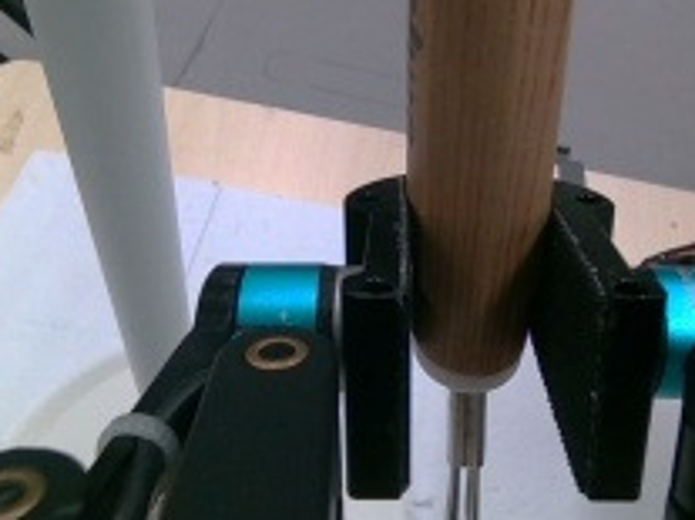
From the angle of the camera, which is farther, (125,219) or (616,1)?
(616,1)

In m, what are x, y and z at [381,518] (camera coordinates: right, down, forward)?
(0.018, 0.131, 0.382)

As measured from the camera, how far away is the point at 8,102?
55.1cm

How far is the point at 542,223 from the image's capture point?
95 mm

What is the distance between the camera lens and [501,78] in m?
0.085

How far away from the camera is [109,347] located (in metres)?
0.432

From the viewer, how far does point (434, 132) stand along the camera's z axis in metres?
0.091

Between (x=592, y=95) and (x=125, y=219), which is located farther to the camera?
(x=592, y=95)

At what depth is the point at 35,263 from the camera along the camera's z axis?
0.458 metres

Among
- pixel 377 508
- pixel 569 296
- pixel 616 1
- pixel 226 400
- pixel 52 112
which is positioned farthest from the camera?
pixel 616 1

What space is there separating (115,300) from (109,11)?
0.088m

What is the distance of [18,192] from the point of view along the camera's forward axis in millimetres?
485

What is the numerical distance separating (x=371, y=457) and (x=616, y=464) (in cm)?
2.7

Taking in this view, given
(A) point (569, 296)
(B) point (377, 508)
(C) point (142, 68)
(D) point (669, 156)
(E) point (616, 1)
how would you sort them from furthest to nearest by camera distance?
1. (E) point (616, 1)
2. (D) point (669, 156)
3. (B) point (377, 508)
4. (C) point (142, 68)
5. (A) point (569, 296)

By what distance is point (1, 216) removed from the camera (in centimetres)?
47.3

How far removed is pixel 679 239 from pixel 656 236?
0.020 m

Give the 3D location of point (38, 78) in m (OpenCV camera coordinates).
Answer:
(-0.235, -0.140, 0.567)

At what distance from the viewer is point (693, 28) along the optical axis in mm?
1674

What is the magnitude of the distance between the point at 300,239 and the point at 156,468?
41.9 cm

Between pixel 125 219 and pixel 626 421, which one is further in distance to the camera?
pixel 125 219

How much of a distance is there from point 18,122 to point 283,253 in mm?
227

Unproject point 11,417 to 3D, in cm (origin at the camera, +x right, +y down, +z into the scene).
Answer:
(-17.6, 8.3, 40.5)

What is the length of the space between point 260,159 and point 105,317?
16.4cm
